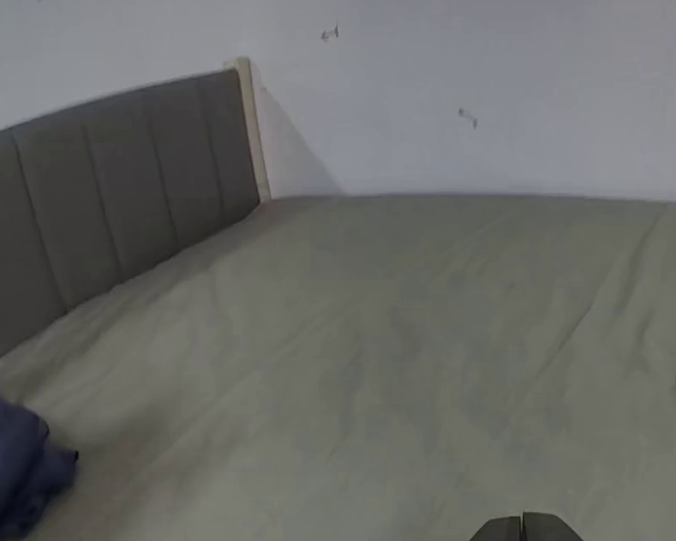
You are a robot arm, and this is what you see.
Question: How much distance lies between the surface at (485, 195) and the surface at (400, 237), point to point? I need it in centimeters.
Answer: about 27.1 cm

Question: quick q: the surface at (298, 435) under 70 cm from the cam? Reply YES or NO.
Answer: YES

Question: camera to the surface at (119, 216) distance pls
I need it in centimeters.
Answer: about 97.2 cm

